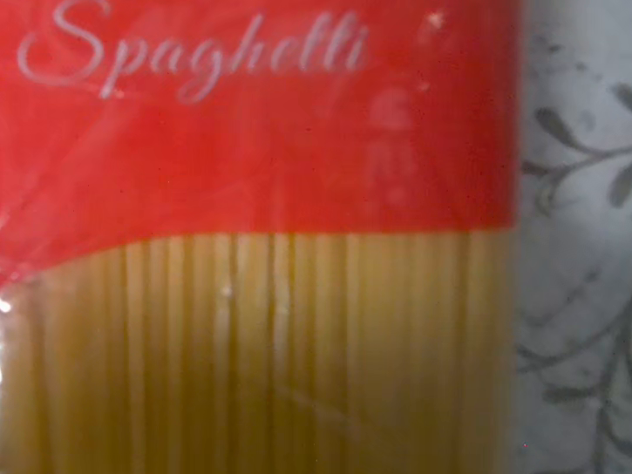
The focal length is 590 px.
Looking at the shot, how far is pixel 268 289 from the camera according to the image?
67mm

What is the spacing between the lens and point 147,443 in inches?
2.64

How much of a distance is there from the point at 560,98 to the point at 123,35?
6.6cm

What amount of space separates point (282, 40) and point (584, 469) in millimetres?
80

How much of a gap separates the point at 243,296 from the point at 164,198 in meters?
0.014

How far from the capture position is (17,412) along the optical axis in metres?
0.064

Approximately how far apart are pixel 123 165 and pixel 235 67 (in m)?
0.016

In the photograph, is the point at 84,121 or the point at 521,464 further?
the point at 521,464

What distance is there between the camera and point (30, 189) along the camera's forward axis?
6.1 cm

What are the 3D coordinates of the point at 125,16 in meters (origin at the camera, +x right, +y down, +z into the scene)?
(-0.021, -0.022, 0.060)

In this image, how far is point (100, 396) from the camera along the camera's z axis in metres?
0.065

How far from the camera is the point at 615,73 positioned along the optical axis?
9.4 cm

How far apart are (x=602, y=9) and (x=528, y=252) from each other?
35 mm

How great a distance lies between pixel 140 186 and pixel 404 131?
30mm

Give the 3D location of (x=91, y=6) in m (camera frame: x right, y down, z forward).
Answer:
(-0.025, -0.023, 0.060)

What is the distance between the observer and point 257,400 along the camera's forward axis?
0.068m

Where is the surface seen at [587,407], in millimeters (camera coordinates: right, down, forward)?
(41, 24, 101)

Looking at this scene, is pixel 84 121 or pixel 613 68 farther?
pixel 613 68

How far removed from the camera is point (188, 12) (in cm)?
6.1

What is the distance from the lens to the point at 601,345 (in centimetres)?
9.9

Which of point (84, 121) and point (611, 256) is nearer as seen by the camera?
point (84, 121)
